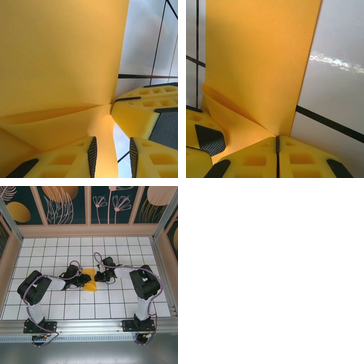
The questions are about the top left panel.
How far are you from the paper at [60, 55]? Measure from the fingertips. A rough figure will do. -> 0.06 m
